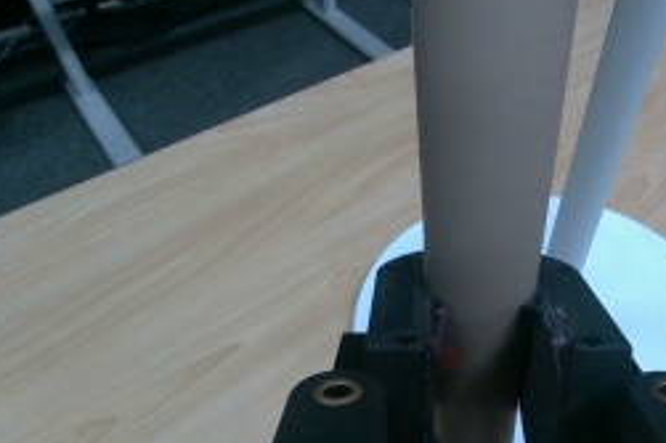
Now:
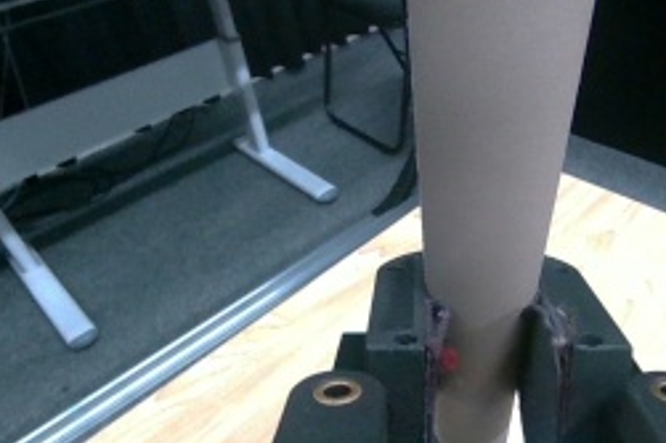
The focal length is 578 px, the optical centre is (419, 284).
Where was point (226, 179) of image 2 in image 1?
[288, 35]
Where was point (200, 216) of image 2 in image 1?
[257, 67]
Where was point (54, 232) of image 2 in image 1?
[109, 65]
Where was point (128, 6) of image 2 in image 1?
out of view
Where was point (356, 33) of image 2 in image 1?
out of view
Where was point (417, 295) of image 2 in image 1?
on the gripper
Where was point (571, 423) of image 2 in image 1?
on the gripper
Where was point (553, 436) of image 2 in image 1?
on the gripper
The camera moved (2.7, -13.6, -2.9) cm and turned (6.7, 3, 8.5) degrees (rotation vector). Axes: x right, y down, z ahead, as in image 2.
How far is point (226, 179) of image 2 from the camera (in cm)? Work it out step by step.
In image 1: (288, 35)
Lens distortion: small
Without the rotation = (288, 35) rotated by (-6.7, -3, -8.5) degrees = (232, 132)
Parallax in y = 132 - 179 = -47 px
Pixels from centre = 132 - 284 = -152 px
Depth = (focal length × move down - pixels from centre × move ahead) / parallax = (578 × (-13.6) - (-152) × (-2.9)) / (-47) = (-7860.8 - 440.8) / (-47) = -8301.6 / (-47) = 176.6 cm
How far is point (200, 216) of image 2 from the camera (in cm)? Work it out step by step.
In image 1: (257, 67)
Lens distortion: small
Without the rotation = (257, 67) rotated by (-6.7, -3, -8.5) degrees = (205, 166)
Parallax in y = 166 - 216 = -50 px
Pixels from centre = 166 - 284 = -118 px
Depth = (focal length × move down - pixels from centre × move ahead) / parallax = (578 × (-13.6) - (-118) × (-2.9)) / (-50) = (-7860.8 - 342.2) / (-50) = -8203 / (-50) = 164.1 cm
